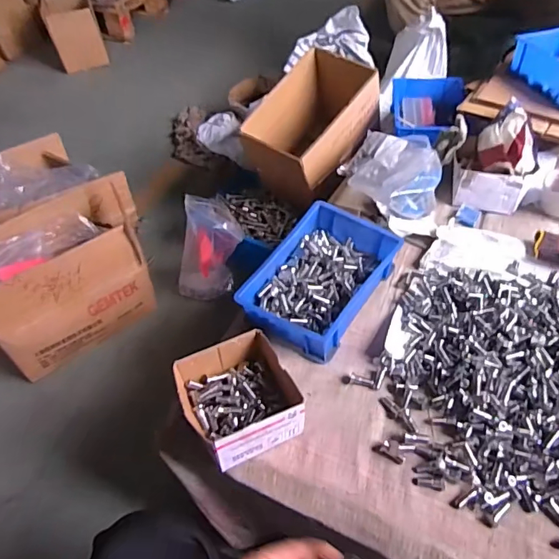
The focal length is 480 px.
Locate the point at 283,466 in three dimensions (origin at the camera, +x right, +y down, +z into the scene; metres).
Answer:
(0.006, 0.255, 0.629)

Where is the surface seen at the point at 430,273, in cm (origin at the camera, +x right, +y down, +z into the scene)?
(27.6, -0.8, 86.1)

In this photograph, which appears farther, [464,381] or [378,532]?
[464,381]

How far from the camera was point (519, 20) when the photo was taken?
5.379 feet

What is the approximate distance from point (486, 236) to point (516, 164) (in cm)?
17.6

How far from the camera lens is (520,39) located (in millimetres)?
1142

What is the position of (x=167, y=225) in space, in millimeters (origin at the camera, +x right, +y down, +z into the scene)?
(-378, -176, 1663)

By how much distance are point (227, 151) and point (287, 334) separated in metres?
1.137

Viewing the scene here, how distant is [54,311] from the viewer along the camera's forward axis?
108.9 cm

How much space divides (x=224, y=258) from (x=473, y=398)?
30.53 inches

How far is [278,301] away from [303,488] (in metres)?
0.302

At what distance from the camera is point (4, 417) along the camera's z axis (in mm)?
1140

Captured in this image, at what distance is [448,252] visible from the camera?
880mm

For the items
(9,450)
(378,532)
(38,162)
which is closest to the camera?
(378,532)

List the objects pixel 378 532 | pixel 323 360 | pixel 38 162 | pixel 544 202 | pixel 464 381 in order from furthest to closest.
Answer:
pixel 38 162 > pixel 544 202 > pixel 323 360 > pixel 464 381 > pixel 378 532

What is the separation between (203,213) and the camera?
120.4cm

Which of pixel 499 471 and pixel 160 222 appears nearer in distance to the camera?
pixel 499 471

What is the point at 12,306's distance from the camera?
1.031 meters

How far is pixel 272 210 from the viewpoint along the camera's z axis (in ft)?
4.366

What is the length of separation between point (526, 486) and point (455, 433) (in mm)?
107

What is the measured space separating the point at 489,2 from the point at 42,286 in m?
1.642

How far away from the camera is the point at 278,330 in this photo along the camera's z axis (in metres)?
0.770

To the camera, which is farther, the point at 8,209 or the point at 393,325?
the point at 8,209
